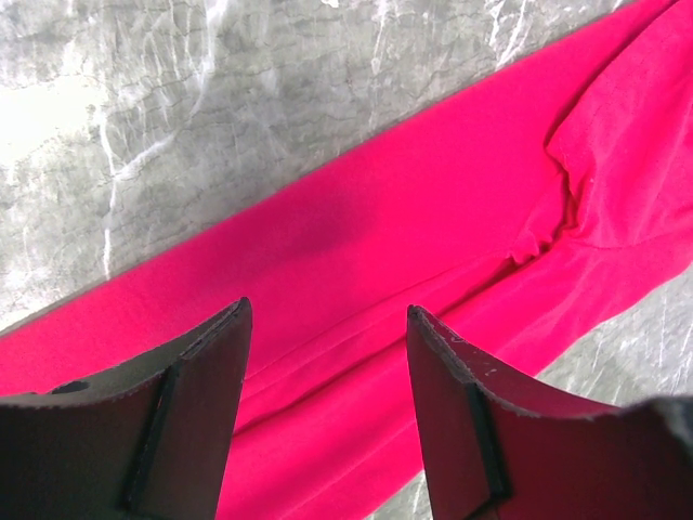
Question: Estimate, in the real 3D scene, the distance from the surface at <517, 116> to the surface at <251, 77>.
Answer: 15.3 cm

Question: For this image, determine the depth of the surface at <251, 77>.
Answer: 18.3 cm

Question: The surface at <648, 317> — depth?
Answer: 37.5 cm

Question: What's the range from the camera to the surface at <156, 197>?
Answer: 18.0 cm

Question: Which object has the greater depth, the surface at <517, 116> or the surface at <230, 90>?
Answer: the surface at <517, 116>

Question: Roughly how far is the surface at <648, 317> from the surface at <479, 173> in the actual scene?
Answer: 25.6 cm

Question: how far the surface at <230, 90> from the surface at <537, 205>
Answer: 19.2 cm

Question: If I'm looking through this camera, how far away is the surface at <537, 205>?
Answer: 26.3 cm

